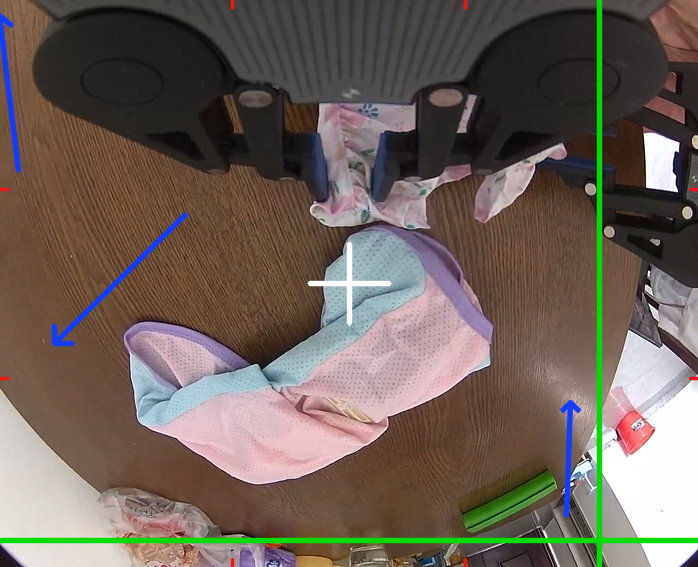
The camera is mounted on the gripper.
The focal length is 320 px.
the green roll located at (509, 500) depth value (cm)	36
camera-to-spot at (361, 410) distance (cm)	20
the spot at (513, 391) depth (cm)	27
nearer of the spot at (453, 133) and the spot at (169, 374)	spot at (453, 133)
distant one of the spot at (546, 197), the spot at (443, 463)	spot at (443, 463)
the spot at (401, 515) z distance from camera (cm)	36
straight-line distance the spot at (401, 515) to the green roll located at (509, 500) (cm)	17
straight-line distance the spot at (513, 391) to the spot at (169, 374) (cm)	30
